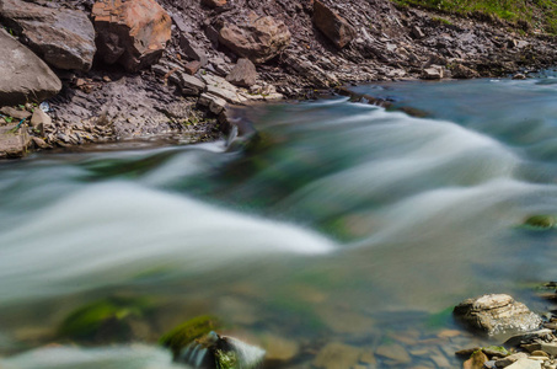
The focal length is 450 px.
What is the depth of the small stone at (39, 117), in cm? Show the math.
Edge pixels: (30, 120), (51, 120)
Physical span ~ 33.2 cm
Span in pixels = 51 - 30 = 21 px
Depth = focal length * physical span / span in pixels = 450 * 33.2 / 21 = 711.4 cm
